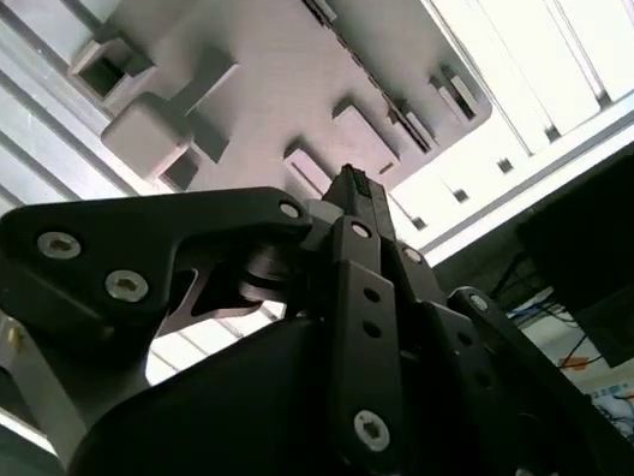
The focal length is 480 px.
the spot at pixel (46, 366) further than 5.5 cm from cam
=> yes
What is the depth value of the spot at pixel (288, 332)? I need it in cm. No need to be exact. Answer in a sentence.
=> The spot at pixel (288, 332) has a depth from the camera of 9 cm.
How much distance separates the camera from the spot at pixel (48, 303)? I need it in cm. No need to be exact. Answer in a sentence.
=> In camera coordinates, the spot at pixel (48, 303) has a depth of 7 cm.
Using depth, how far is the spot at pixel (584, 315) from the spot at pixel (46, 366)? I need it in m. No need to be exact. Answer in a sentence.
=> In the real scene, the spot at pixel (584, 315) and the spot at pixel (46, 366) are separated by 1.14 m, point to point.
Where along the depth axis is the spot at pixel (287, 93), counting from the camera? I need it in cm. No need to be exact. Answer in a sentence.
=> The depth of the spot at pixel (287, 93) is 33 cm.
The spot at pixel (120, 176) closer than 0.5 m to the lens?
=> yes
